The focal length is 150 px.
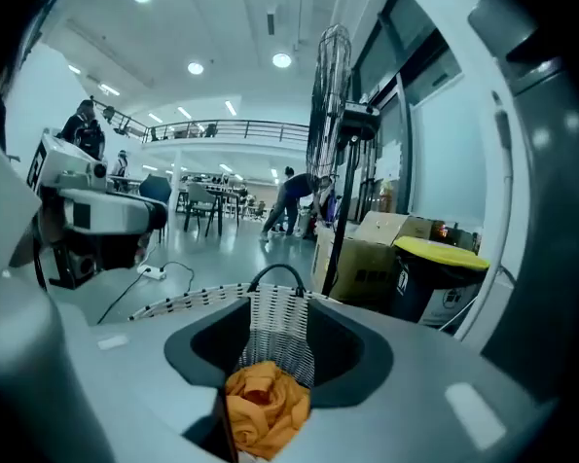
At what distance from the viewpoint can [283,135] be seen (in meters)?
4.577

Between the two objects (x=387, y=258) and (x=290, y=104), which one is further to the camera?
(x=290, y=104)

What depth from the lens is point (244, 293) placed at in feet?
1.087

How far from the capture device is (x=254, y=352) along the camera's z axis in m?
0.343

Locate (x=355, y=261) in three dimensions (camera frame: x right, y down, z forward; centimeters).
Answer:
(38.5, 17.3, 81.4)

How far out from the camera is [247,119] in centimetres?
438.9

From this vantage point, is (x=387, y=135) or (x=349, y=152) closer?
(x=349, y=152)

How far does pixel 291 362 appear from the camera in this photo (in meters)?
0.342

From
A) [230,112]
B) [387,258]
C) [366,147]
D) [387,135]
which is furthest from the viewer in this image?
[230,112]

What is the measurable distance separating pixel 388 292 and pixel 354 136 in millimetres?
790

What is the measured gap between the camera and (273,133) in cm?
453.1

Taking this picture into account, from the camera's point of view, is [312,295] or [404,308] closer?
[312,295]

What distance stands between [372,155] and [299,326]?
2.432 meters

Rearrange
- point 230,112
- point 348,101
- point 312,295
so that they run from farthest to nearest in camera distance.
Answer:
point 230,112 > point 348,101 > point 312,295

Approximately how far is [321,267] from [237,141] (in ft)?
16.527

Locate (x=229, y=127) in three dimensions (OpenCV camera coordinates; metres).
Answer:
(-2.150, -3.768, 4.414)

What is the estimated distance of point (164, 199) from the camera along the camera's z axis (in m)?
1.568

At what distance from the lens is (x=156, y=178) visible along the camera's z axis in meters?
1.508

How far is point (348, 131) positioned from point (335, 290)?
2.745 feet

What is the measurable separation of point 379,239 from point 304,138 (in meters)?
4.896

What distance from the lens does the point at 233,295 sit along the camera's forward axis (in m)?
0.314

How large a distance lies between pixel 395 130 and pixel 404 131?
0.329 meters

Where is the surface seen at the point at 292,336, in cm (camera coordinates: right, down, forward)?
(1.1, 28.1, 34.9)
